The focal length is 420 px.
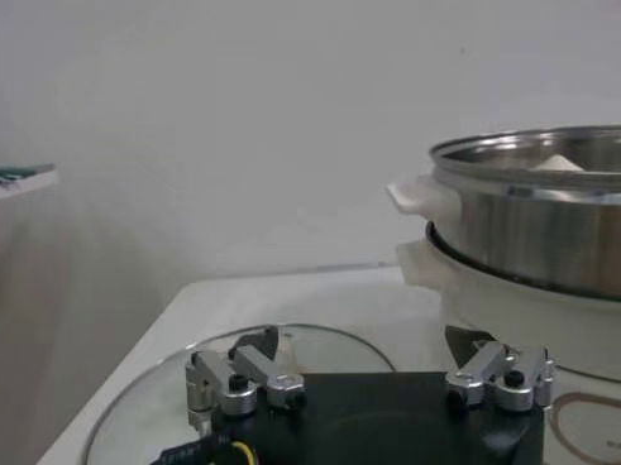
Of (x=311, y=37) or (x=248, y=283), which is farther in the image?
(x=248, y=283)

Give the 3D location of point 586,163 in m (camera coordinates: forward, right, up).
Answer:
(0.415, 0.290, 0.073)

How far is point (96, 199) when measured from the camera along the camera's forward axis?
2.299ft

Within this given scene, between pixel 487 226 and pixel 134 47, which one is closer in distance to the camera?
pixel 487 226

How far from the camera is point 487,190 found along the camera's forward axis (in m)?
0.26

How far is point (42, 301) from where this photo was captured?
0.76 metres

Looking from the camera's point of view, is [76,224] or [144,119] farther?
[76,224]

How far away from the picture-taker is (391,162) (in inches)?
25.32

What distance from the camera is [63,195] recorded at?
0.70m

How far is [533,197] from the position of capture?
0.23 metres

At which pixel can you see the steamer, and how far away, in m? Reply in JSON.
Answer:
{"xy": [591, 226], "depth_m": 0.215}

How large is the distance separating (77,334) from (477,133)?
77.0 cm

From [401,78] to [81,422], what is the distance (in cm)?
57.3

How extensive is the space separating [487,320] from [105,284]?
2.177ft

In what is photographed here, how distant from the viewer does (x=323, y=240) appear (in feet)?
2.26

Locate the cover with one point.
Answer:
(300, 339)

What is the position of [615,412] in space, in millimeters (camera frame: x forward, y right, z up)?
(236, 185, -109)

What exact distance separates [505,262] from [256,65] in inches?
19.38

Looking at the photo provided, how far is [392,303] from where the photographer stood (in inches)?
22.16
